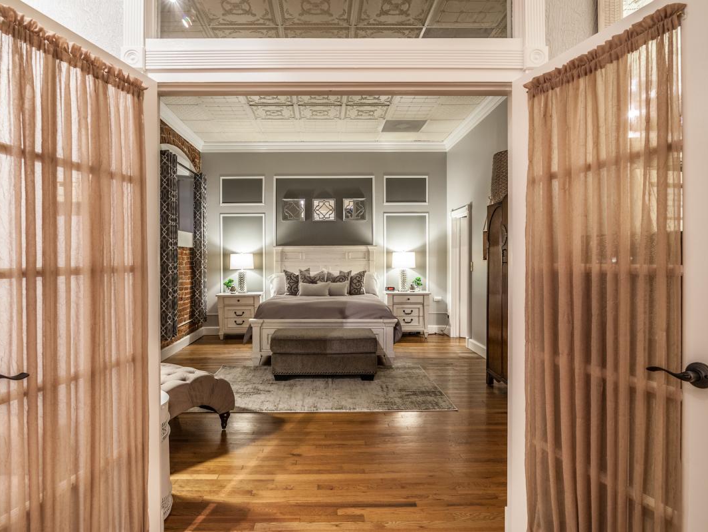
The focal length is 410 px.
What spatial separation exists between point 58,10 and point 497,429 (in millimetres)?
3817

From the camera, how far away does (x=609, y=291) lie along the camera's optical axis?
4.88 feet

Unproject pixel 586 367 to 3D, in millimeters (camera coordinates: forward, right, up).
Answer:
(1596, 871, -380)

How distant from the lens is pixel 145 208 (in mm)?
1772

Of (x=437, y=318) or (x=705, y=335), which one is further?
(x=437, y=318)

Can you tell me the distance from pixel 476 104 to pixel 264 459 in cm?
510

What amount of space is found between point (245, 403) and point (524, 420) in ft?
8.95

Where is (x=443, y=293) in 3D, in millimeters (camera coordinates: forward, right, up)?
(7357, 1558, -490)

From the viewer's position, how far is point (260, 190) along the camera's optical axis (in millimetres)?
7315

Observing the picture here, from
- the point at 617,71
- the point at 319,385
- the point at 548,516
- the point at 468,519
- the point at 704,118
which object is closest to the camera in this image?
the point at 704,118

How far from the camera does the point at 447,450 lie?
3.01 m

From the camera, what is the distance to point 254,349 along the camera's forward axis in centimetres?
537

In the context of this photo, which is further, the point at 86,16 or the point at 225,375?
the point at 225,375

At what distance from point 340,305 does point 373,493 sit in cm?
325

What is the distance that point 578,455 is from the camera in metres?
1.56

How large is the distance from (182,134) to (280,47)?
5.06 metres

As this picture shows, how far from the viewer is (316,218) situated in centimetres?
742

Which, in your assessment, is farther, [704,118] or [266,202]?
[266,202]

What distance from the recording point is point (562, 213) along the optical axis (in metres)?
1.66

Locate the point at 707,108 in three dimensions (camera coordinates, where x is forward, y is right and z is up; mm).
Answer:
(1213, 998, 444)

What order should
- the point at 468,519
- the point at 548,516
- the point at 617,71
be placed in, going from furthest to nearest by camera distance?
the point at 468,519 → the point at 548,516 → the point at 617,71

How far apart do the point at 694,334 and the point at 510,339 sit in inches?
31.9

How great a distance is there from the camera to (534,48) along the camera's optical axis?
193cm
